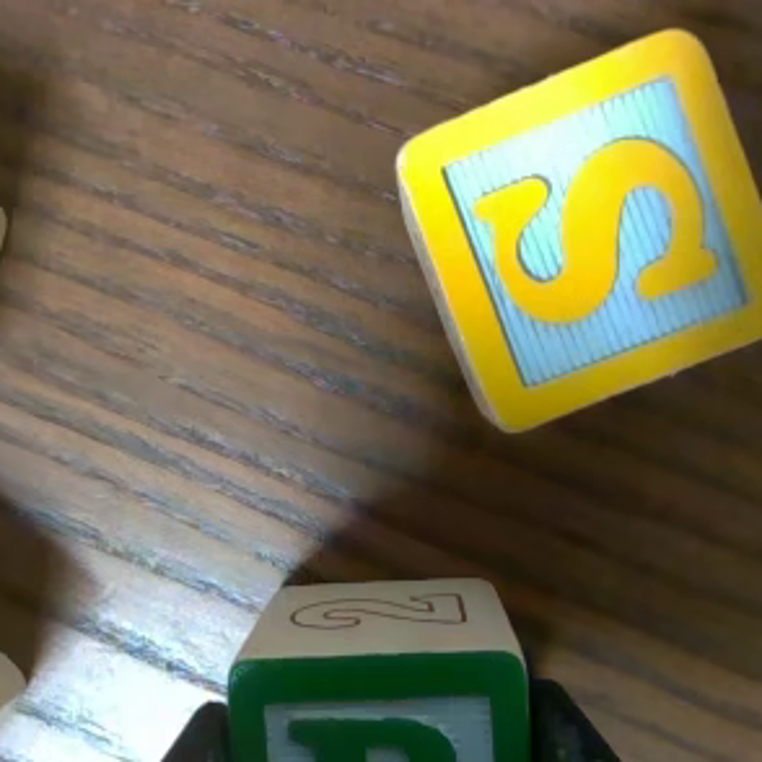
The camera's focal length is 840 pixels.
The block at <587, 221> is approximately 0.031 meters in width.
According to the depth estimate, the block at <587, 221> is 0.078 meters from the camera.
